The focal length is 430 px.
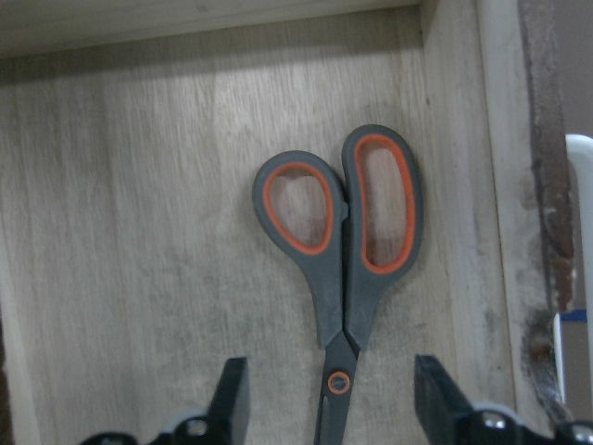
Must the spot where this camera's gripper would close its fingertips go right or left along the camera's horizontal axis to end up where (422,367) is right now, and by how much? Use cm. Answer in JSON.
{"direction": "right", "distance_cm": 2.9}

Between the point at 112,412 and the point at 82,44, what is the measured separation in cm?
17.5

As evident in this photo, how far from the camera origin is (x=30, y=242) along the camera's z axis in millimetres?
206

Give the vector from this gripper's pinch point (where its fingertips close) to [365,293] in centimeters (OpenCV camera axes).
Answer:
(1.9, -2.6, 3.9)

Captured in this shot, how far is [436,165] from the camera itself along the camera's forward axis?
0.673 ft

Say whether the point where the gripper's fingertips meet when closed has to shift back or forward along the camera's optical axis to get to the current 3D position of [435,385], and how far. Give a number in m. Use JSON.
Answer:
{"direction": "back", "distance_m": 0.031}

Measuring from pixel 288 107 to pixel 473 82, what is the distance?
80mm

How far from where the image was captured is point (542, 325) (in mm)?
152

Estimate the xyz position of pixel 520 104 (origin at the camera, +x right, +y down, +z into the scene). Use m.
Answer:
(0.074, -0.040, 0.142)

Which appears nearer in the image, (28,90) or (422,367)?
(422,367)

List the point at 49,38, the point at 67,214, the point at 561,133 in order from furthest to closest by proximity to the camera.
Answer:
the point at 67,214
the point at 49,38
the point at 561,133

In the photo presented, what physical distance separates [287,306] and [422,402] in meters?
0.082

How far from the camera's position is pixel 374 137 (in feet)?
0.648

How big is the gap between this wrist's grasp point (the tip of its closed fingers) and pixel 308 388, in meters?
0.056

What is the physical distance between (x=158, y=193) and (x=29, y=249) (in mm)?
69

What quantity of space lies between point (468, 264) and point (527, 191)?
0.154 ft

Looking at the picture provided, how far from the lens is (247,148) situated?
7.98 inches

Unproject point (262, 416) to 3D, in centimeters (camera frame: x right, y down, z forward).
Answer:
(-1.7, 9.5, 21.1)

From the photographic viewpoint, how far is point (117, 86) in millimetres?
199

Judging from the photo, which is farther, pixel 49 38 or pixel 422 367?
pixel 49 38

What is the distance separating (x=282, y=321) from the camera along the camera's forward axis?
0.209 meters

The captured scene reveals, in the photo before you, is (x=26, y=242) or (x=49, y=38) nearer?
(x=49, y=38)

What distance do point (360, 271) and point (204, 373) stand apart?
3.59 inches

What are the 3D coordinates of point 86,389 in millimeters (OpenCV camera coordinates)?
(-104, 81, 210)

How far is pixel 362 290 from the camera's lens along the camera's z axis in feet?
0.653

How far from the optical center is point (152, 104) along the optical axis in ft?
0.656

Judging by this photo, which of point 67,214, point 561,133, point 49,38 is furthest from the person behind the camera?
point 67,214
